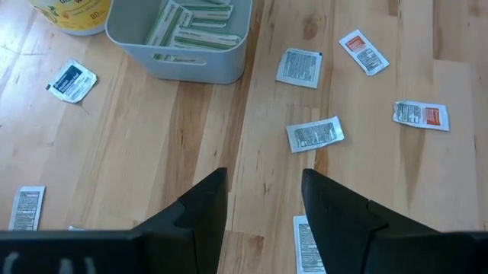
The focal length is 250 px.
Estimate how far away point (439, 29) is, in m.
0.314
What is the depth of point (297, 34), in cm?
31.9
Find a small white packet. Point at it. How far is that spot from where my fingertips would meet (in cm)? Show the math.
Where the fingertips would meet: pixel (268, 181), depth ≈ 11.0 cm
Small white packet: pixel (354, 43), depth ≈ 31.3 cm
Ahead = object depth − fingertip depth = 31.3 − 11.0 = 20.3 cm
Right of the fingertips ≈ 12.9 cm
Down from the fingertips ≈ -14.1 cm
Distance = √(ahead² + right² + down²) = √(20.3² + 12.9² + (-14.1)²) = 27.9 cm
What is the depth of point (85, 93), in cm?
30.9
